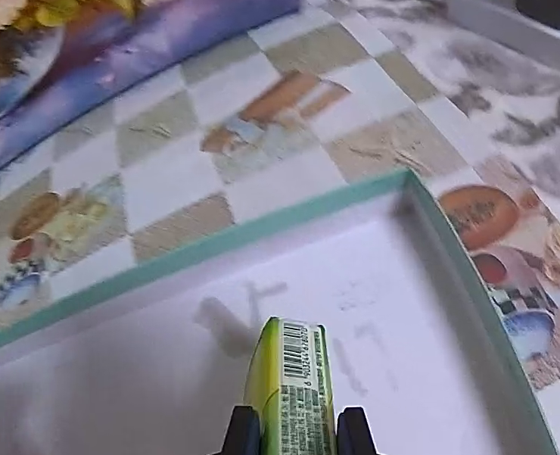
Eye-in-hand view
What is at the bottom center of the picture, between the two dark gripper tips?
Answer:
A green package with a barcode
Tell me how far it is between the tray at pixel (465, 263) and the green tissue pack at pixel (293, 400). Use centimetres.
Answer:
10.3 cm
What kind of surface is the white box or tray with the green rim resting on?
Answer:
It is resting on a patterned tablecloth with checks and printed pictures.
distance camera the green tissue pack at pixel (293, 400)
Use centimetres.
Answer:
11.6 cm
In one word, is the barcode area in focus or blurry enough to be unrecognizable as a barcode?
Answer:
Focused
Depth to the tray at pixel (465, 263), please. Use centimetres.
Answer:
18.2 cm
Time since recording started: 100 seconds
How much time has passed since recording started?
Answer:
100 seconds
